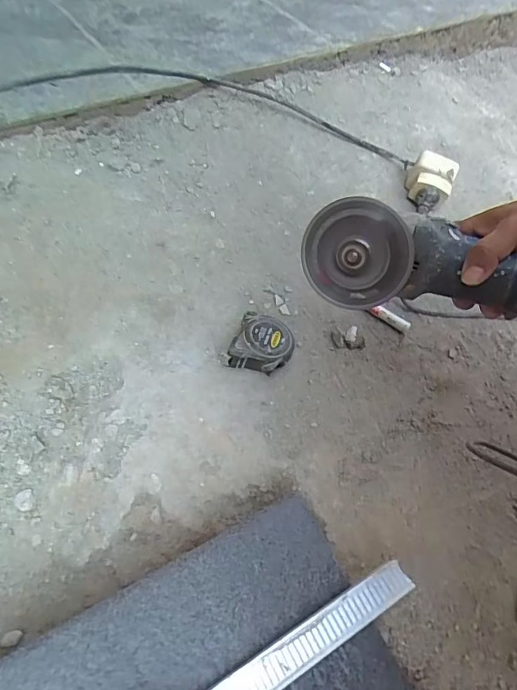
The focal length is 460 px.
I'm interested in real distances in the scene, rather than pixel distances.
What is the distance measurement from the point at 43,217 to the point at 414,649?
668 mm

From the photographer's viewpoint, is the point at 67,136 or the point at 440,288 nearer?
the point at 440,288

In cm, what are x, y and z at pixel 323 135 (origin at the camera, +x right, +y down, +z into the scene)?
(11.2, -36.2, 79.2)

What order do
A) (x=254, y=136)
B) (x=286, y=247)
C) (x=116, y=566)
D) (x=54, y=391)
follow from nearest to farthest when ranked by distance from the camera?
(x=116, y=566), (x=54, y=391), (x=286, y=247), (x=254, y=136)

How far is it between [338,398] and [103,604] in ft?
1.09

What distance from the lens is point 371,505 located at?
507mm

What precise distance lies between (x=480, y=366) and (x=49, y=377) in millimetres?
565

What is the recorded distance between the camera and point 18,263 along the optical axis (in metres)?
0.58

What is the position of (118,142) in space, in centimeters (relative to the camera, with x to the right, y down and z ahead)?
(-22.8, -33.1, 74.8)

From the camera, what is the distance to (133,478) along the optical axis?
1.524 ft

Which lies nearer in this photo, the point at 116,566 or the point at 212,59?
the point at 116,566

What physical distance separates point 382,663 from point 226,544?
15.3 cm

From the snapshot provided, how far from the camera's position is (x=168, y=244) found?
25.39 inches

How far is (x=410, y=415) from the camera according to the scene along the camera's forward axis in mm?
582

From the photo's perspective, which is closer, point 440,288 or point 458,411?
point 440,288

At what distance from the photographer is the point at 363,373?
598 mm

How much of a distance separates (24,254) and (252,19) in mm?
750

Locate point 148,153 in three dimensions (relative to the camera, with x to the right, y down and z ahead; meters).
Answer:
(-0.178, -0.311, 0.745)

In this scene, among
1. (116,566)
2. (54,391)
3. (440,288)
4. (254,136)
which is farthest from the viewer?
(254,136)

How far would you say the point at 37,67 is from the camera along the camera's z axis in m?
0.80

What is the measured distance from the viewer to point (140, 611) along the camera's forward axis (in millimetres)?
357

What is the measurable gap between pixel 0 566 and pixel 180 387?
23.7cm

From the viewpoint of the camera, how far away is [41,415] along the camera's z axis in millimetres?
487
